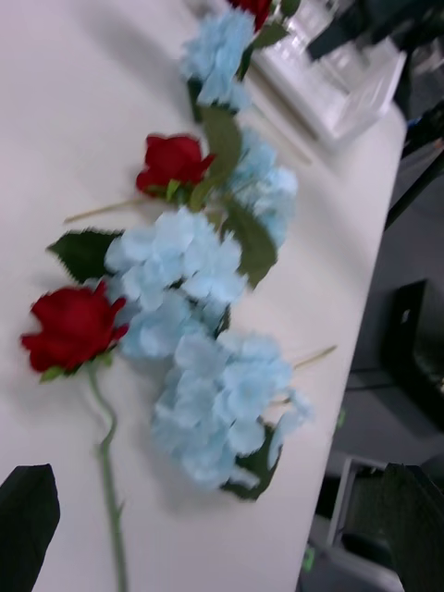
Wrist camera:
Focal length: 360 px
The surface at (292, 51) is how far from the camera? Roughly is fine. roughly 687 mm
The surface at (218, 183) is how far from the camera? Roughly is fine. roughly 421 mm
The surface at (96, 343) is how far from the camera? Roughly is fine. roughly 289 mm
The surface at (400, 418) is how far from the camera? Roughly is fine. roughly 1836 mm
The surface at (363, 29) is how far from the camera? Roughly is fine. roughly 393 mm
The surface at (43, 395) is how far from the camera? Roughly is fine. roughly 311 mm
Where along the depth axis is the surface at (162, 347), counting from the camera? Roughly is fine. roughly 351 mm
